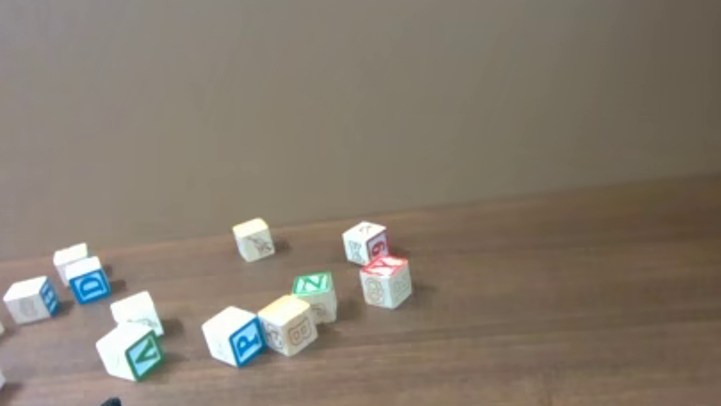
Looking at this photo, is the spot at (22,205) farther from the camera than the spot at (435,267)?
A: Yes
B: No
=> A
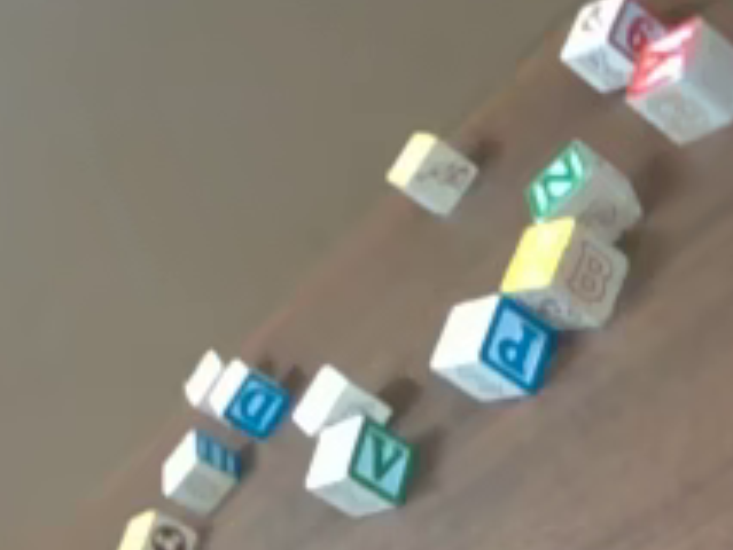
Looking at this photo, is the spot at (703,311) farther from the camera than the spot at (194,39)?
A: No
B: Yes
=> A
